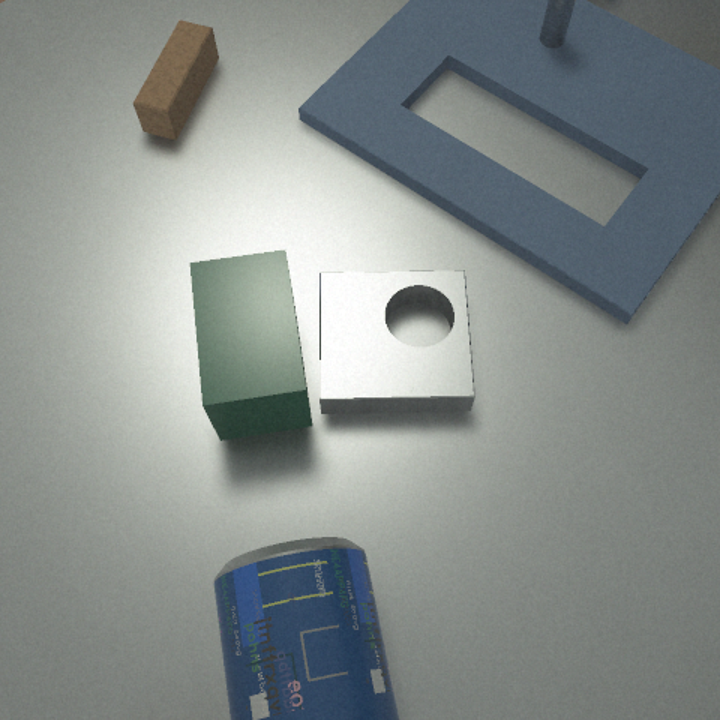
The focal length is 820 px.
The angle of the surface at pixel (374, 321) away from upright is 90 deg.
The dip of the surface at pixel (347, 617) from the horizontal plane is 38 deg.
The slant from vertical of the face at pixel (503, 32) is 90 deg.
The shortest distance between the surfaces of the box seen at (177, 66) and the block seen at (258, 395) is 9.4cm.
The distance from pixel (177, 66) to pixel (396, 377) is 18.7cm.
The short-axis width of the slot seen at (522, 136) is 4.0cm.
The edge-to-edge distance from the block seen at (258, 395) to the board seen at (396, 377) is 0.4cm.
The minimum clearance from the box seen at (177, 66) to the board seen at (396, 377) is 10.9cm.
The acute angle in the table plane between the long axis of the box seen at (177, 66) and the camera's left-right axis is 72 deg.
